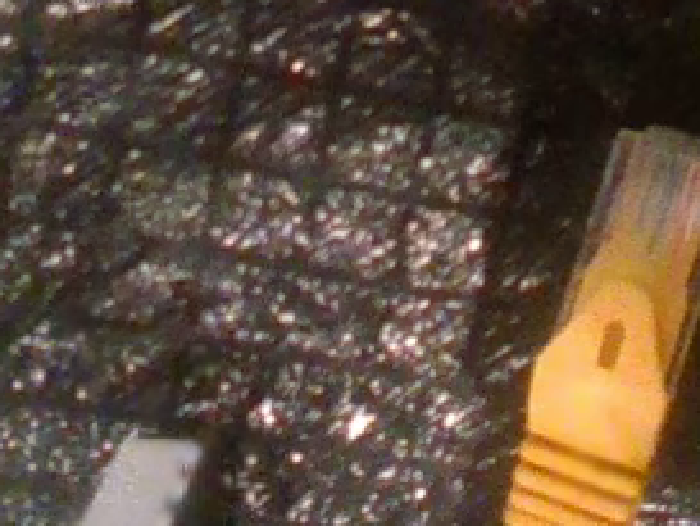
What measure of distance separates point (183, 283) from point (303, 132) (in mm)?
19

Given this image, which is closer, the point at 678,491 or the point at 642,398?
the point at 642,398

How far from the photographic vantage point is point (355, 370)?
0.15 meters

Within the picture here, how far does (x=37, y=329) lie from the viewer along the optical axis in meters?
0.15

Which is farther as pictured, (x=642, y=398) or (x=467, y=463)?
(x=467, y=463)

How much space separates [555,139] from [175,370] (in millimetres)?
42

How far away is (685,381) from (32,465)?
63 mm

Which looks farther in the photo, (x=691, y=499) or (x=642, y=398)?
(x=691, y=499)

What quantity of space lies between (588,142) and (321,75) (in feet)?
0.08

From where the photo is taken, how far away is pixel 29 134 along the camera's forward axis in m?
0.14

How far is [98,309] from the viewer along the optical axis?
5.81 inches

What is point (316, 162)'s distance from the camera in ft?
0.46

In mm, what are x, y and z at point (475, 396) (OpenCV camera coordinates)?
(12, 13, 150)

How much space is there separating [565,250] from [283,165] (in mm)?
27

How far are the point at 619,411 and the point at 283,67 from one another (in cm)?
4.2

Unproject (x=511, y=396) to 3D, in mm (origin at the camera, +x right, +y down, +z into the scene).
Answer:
(15, 13, 150)

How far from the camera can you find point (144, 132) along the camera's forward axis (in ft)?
0.46

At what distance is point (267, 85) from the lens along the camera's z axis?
13.8 cm

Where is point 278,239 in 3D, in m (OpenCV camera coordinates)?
(-0.007, -0.002, 0.144)

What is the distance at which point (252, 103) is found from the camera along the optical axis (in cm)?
13.9

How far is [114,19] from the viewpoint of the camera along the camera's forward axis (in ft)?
0.45
